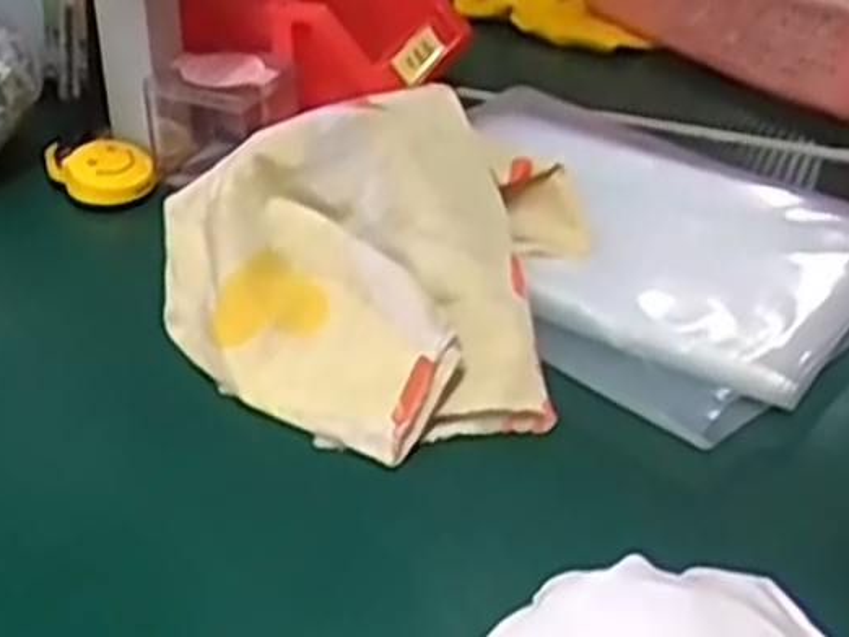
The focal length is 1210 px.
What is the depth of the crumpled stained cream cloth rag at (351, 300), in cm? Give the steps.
Edges: (164, 247), (589, 247)
Actual span ≈ 16.8 cm
Span in pixels = 589 - 164 = 425 px
Distance from the camera = focal length * actual span / span in pixels = 1210 * 16.8 / 425 = 47.8 cm
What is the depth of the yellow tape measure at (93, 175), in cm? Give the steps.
Edges: (47, 173), (154, 165)
Actual span ≈ 5.3 cm
Span in pixels = sqrt((154 - 47)^2 + (173 - 165)^2) = 107 px
Distance from the camera = focal length * actual span / span in pixels = 1210 * 5.3 / 107 = 59.9 cm
